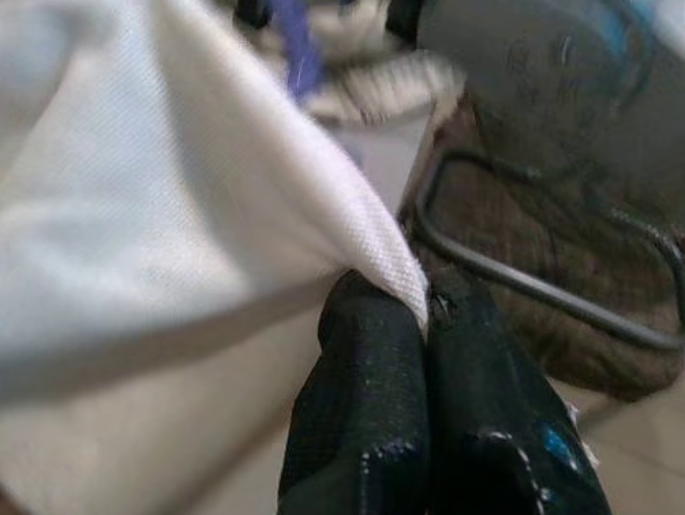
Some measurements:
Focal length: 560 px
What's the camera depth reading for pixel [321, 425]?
0.062 m.
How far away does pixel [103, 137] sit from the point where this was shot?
0.098 m.
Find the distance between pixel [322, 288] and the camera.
0.089 m.
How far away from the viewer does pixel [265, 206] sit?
0.087 m.
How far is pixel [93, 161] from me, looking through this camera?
0.098 m.
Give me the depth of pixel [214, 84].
0.089 m.
